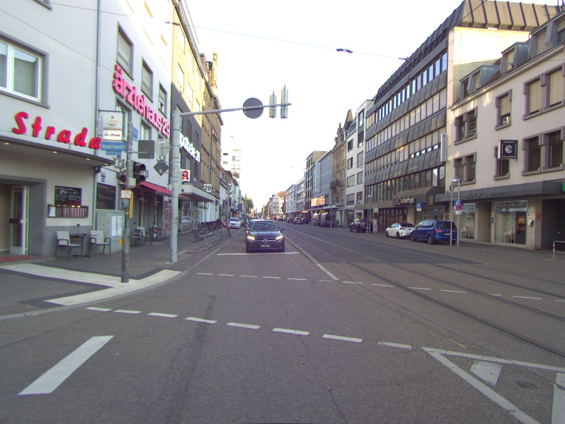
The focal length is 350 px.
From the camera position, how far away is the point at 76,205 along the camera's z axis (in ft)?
40.6

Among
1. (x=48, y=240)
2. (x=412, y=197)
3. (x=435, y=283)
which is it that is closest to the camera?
(x=435, y=283)

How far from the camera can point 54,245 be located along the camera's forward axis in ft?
38.1

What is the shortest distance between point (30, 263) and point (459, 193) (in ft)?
86.4

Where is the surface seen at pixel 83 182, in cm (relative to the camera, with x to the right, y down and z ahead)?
(-721, -101, 1262)

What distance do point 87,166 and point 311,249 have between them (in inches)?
384

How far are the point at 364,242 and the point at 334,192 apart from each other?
5373cm

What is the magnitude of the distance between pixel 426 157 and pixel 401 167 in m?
5.96

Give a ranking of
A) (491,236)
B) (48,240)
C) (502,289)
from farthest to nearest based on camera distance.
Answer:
1. (491,236)
2. (48,240)
3. (502,289)

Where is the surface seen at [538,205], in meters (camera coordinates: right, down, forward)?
(15.64, -0.40, 21.25)

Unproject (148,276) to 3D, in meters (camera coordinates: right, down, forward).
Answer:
(-3.50, 1.64, 9.09)

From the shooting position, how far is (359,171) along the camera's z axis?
2250 inches

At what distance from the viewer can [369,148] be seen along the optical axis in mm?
52042

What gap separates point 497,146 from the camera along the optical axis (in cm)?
2269

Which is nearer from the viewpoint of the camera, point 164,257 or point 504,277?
point 504,277

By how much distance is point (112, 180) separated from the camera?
1510cm

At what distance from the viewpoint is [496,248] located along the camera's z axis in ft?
69.4

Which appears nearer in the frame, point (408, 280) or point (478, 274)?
point (408, 280)

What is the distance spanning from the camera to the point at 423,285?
8.23 m

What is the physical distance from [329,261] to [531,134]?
57.0 ft

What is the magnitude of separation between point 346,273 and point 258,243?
6.27 meters

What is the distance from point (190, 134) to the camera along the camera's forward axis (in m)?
32.2
